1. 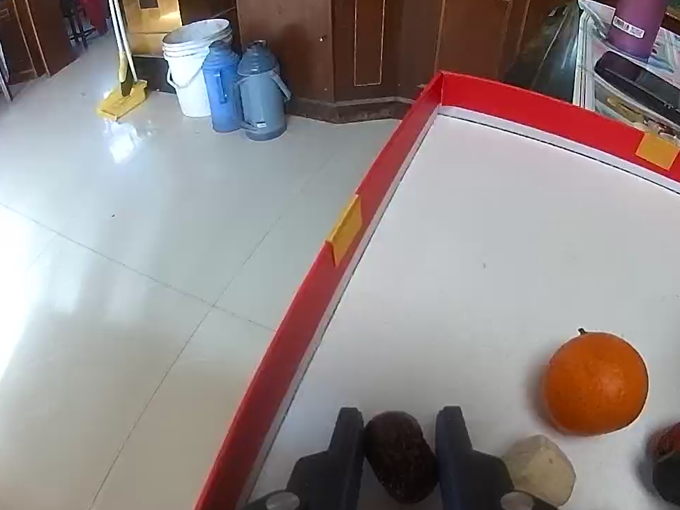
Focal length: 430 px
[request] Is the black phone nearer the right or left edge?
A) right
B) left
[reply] A
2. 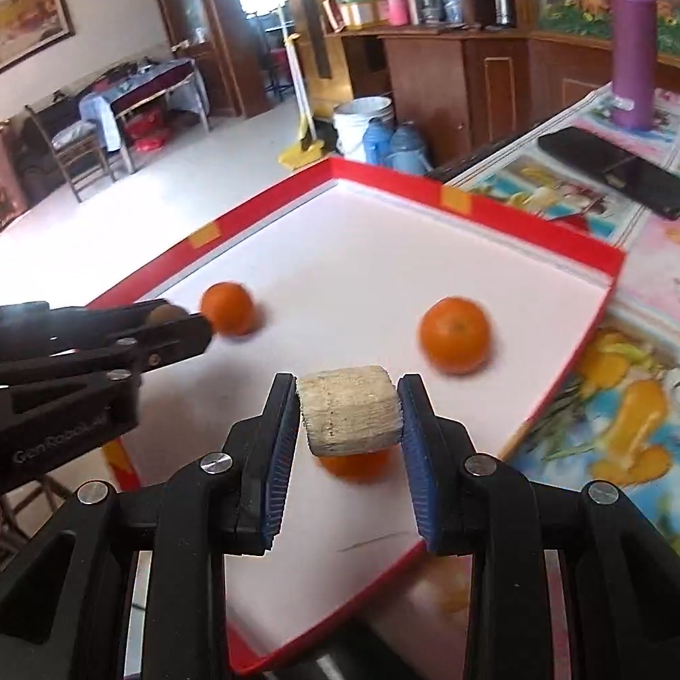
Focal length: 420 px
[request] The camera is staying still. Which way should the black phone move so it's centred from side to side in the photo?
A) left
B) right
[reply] A
